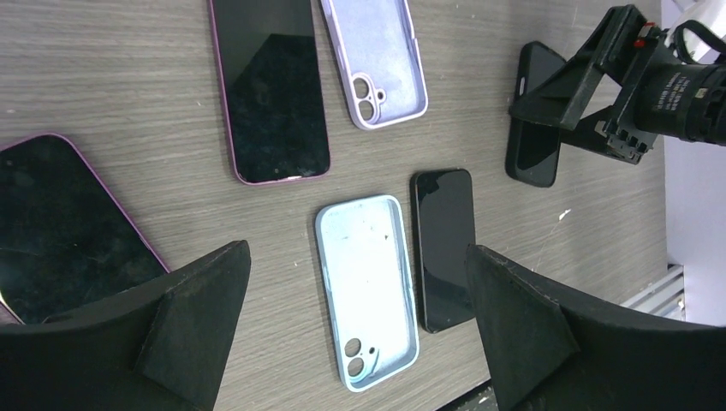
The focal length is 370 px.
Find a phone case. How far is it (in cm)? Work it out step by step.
Pixel: (359, 226)
Edges: (355, 200), (384, 379)
Size in pixels = √((384 − 355)² + (379 − 200)²) = 181 px
True size ≈ 15.2 cm
Depth = focal length × true size / size in pixels = 370 × 15.2 / 181 = 31.1 cm
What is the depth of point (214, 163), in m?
0.244
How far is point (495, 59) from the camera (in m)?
0.377
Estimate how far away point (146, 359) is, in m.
0.078
